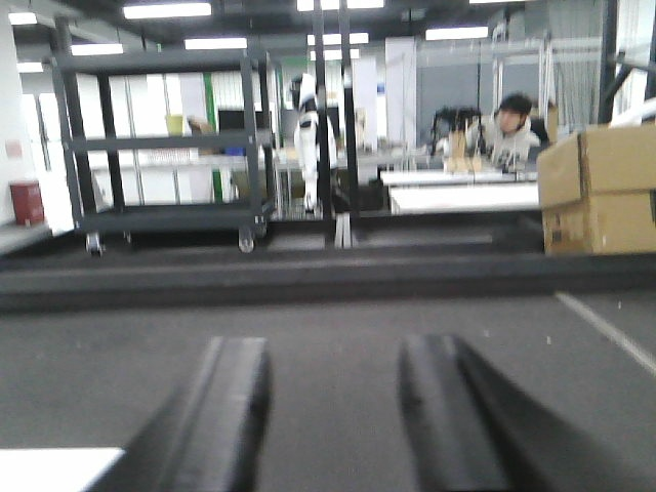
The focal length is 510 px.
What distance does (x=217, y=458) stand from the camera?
7.1 centimetres

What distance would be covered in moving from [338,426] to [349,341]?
243 mm

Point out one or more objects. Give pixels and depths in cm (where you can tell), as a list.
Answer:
- black rack (164, 142)
- carton (600, 190): 107.8 cm

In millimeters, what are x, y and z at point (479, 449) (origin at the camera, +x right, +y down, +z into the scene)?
(22, 32, 74)

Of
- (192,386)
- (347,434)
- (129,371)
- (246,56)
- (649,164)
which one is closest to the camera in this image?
(192,386)

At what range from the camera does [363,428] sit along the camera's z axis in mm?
633

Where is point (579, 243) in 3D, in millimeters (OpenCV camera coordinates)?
(541, 30, 1096)

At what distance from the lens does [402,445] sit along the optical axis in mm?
603

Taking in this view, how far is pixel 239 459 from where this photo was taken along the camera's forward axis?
73 millimetres

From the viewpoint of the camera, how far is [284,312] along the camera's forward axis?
103.3 centimetres

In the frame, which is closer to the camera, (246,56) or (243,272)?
(243,272)

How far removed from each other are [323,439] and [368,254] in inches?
24.71

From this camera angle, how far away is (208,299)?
1109mm

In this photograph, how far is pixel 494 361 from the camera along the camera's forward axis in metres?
0.783

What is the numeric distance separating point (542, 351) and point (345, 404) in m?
0.337

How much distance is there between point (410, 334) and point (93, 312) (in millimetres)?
702

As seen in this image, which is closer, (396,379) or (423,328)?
(396,379)

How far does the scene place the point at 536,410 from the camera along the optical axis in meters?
0.083
